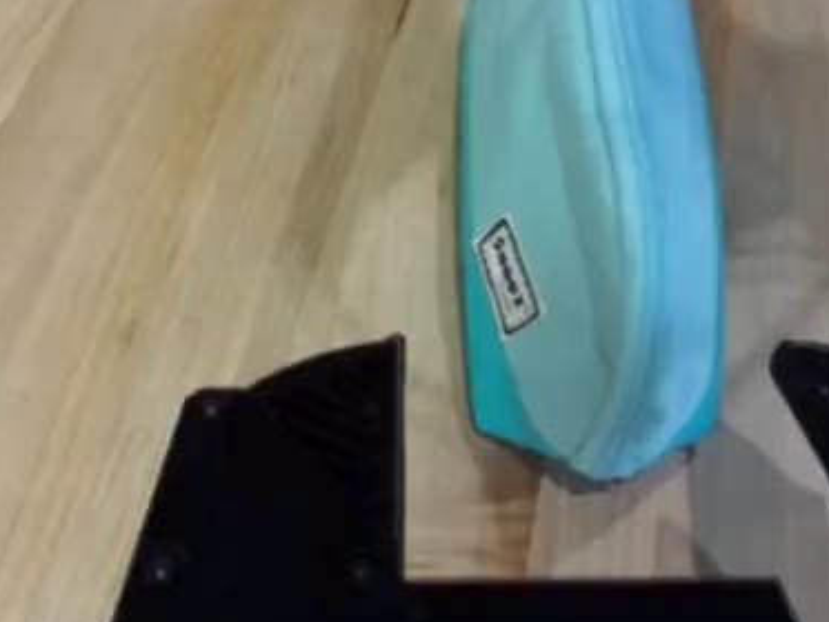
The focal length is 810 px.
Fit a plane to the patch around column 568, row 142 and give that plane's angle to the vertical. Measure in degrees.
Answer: 24°
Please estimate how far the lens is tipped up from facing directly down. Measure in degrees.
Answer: 25°
